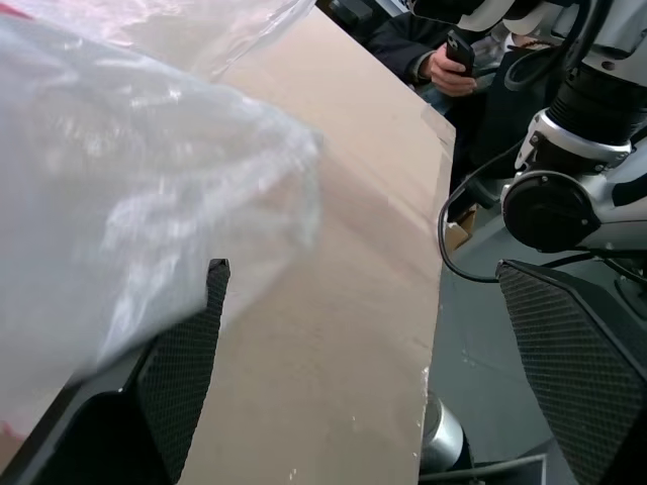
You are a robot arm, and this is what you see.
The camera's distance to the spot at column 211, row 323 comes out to 0.085 meters.
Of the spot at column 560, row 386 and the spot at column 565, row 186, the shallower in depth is the spot at column 560, row 386.
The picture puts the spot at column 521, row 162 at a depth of 0.298 meters.
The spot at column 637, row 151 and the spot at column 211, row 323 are 0.314 meters apart.
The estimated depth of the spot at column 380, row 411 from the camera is 0.217 meters.
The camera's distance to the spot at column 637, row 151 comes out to 0.271 meters.
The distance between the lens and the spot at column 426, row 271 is 0.339 meters.
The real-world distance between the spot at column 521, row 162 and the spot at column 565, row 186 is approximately 0.042 meters.
